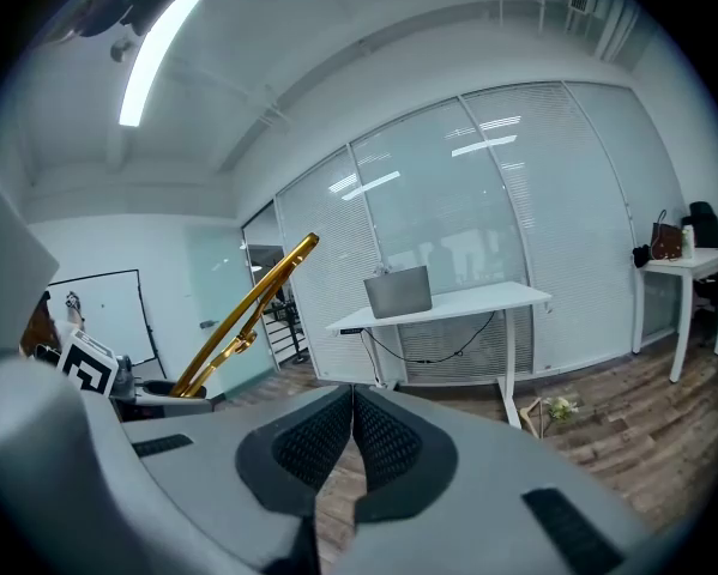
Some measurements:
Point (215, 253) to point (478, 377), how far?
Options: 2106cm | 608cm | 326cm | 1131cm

326cm

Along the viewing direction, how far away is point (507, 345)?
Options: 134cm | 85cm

85cm

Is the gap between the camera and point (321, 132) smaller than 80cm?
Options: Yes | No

No

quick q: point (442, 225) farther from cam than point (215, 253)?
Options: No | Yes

No

